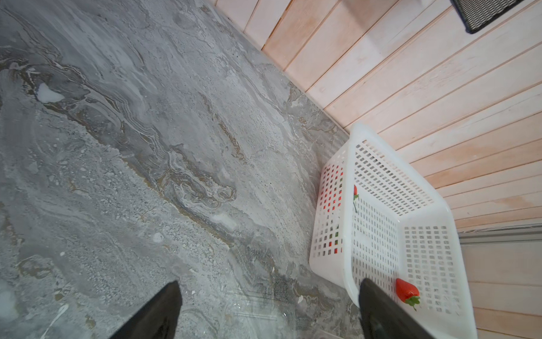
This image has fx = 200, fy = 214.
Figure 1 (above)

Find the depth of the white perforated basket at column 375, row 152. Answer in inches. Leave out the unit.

14.6

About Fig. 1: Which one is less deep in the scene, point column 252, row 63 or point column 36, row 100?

point column 36, row 100

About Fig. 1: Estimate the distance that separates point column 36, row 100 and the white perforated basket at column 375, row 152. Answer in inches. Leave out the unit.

18.2

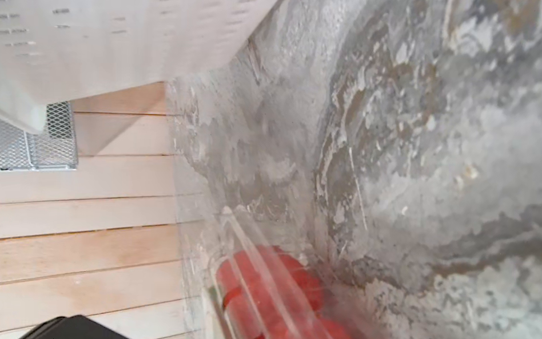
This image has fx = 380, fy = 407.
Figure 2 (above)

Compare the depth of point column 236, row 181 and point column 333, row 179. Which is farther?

point column 236, row 181

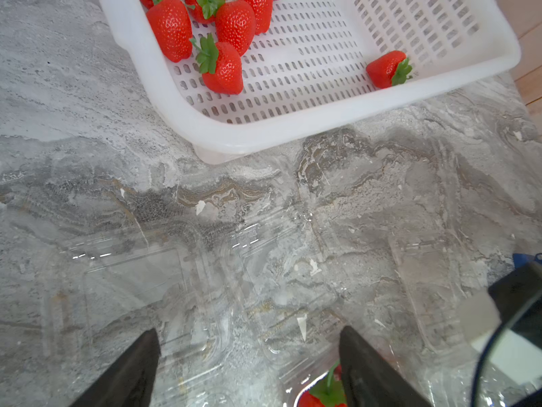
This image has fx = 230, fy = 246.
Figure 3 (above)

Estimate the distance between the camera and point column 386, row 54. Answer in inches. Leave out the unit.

12.2

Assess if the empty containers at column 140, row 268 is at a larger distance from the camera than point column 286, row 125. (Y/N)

Y.

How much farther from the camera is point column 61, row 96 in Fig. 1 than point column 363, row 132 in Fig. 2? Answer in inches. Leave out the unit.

3.8

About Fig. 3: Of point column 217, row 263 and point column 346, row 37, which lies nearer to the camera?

point column 217, row 263

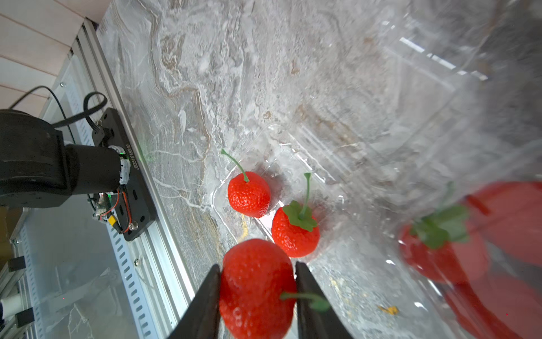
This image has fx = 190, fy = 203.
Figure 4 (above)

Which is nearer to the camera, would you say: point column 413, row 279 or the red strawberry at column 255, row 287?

red strawberry at column 255, row 287

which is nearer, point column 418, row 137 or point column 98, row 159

point column 418, row 137

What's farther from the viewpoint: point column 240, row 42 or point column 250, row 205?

point column 240, row 42

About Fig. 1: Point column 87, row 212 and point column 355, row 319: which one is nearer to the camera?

point column 87, row 212

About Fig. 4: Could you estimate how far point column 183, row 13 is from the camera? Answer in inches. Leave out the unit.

9.9

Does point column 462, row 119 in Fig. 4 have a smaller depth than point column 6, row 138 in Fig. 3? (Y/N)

Y.

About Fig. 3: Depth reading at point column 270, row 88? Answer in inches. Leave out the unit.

9.7

